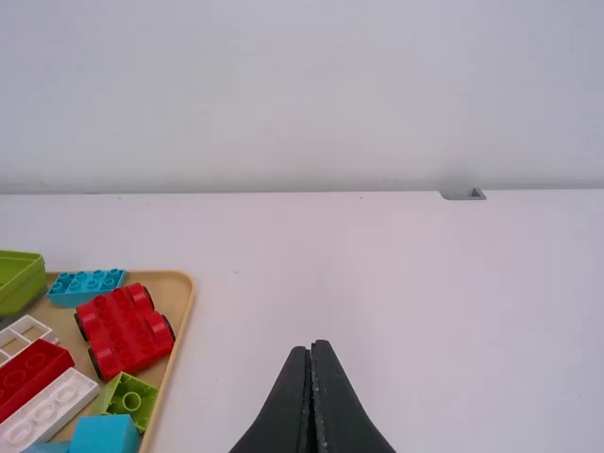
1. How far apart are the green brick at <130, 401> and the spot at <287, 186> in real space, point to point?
About 39.0 centimeters, straight-line.
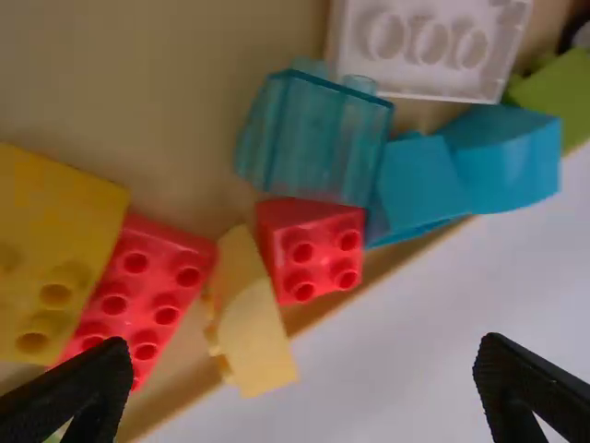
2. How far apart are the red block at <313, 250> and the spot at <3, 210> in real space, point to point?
About 8.3 centimeters, straight-line.
